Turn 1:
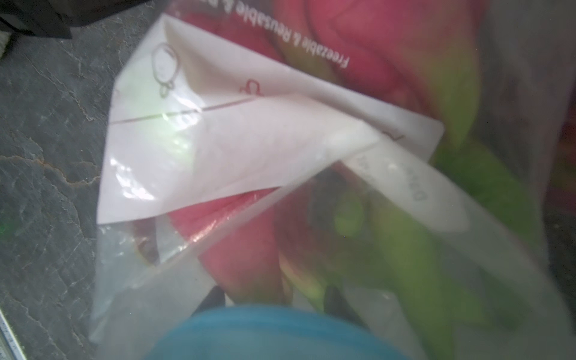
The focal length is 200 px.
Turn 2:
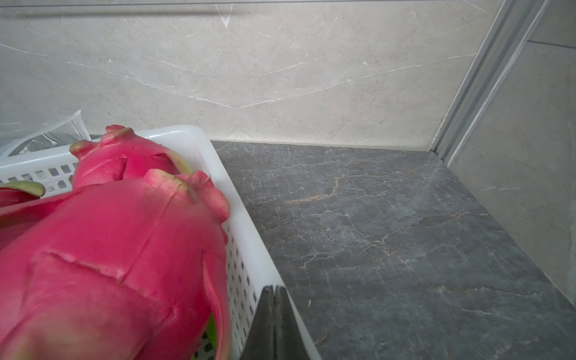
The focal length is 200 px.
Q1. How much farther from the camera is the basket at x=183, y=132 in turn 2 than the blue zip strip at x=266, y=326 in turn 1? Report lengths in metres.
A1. 0.149 metres.

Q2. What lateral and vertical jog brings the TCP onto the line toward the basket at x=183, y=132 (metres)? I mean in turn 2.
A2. Left by 0.098 metres / up by 0.036 metres.

